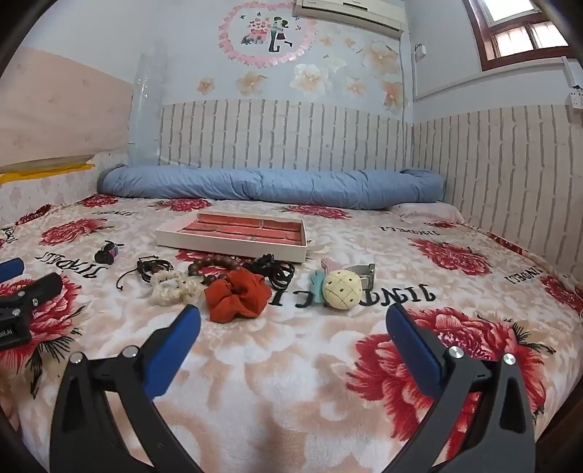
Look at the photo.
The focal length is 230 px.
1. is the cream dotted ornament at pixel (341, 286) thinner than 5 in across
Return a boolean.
true
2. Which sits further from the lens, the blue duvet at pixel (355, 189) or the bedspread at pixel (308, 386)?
the blue duvet
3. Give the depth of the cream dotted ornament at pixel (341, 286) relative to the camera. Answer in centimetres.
29.2 cm
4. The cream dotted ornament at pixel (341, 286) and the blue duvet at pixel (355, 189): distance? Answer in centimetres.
86.0 cm
